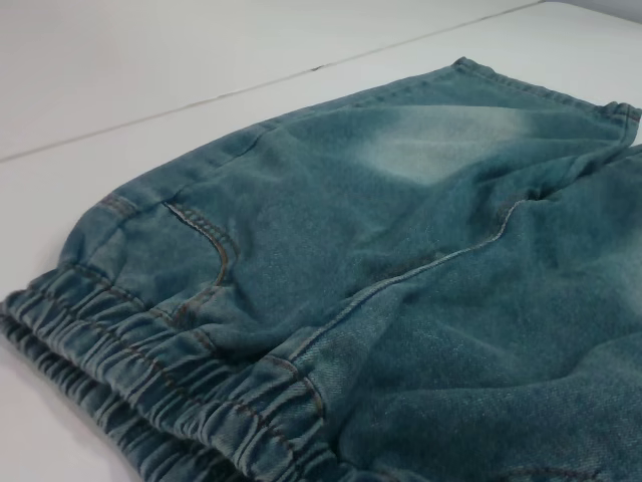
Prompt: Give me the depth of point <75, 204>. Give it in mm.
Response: Maybe 365 mm.

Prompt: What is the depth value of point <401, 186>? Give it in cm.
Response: I'd estimate 40.1 cm.

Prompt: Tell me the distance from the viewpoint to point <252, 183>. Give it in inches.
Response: Its depth is about 14.7 in.

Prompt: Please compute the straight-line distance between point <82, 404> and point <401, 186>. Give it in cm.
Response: Best guess: 24.1 cm.

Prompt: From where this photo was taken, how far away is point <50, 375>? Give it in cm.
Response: 24.8 cm or so.

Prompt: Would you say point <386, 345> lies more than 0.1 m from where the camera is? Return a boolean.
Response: True

